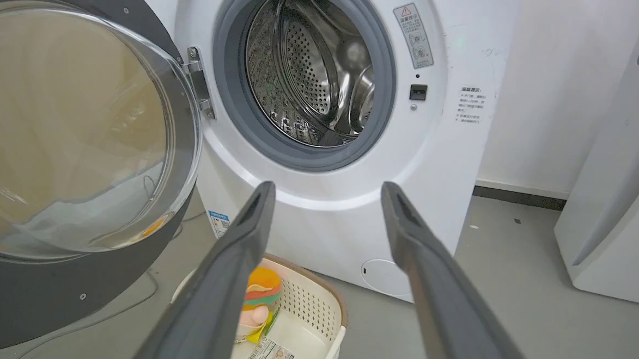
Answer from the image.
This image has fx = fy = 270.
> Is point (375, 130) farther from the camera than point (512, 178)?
No.
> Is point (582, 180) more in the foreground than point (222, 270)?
No.
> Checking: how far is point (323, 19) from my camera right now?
71.3 cm.
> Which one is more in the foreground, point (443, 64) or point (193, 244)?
Point (443, 64).
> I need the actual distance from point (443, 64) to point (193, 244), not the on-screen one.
81.9 cm.
